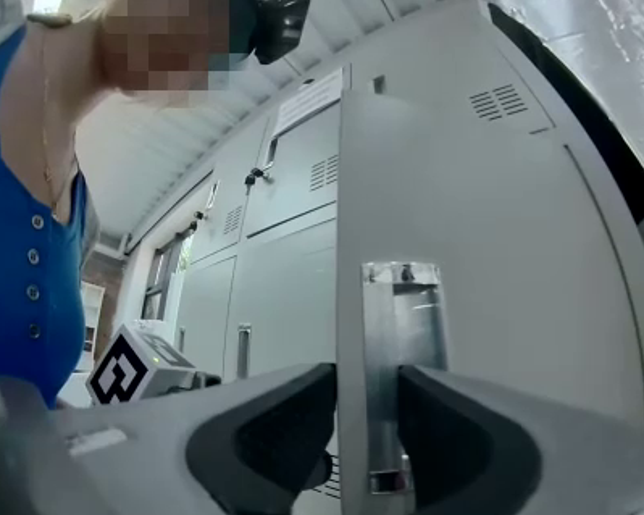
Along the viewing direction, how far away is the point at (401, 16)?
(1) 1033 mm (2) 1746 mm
1
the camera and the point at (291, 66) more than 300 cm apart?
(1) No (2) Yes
1
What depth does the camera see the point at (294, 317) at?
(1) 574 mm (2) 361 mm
2
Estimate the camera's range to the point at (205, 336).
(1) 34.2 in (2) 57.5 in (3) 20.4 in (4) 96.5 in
3
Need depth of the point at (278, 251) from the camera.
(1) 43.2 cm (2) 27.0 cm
1
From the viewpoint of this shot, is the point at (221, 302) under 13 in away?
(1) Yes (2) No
2
